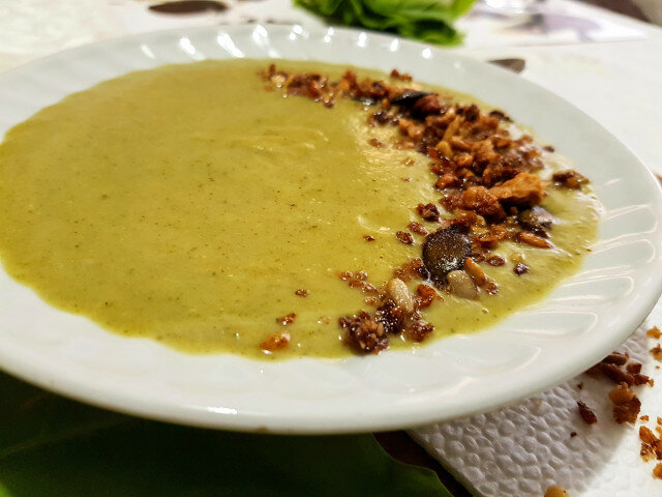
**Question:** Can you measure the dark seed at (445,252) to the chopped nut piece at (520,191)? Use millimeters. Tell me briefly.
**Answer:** The distance is about 43 mm.

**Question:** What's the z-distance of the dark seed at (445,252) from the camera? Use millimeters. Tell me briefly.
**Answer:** I'd say 253 mm.

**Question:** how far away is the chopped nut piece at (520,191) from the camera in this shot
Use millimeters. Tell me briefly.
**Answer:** 281 mm or so.

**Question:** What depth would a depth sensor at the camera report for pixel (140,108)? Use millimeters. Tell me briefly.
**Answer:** Somewhere near 309 mm.

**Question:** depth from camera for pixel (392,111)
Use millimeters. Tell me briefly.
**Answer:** It's roughly 333 mm from the lens.

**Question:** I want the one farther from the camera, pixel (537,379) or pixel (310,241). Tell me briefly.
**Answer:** Pixel (310,241) is further.

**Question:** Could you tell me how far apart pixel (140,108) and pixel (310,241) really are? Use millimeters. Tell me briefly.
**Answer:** Just about 93 mm.

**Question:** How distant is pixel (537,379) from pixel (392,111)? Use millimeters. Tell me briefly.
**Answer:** Estimated: 149 mm.

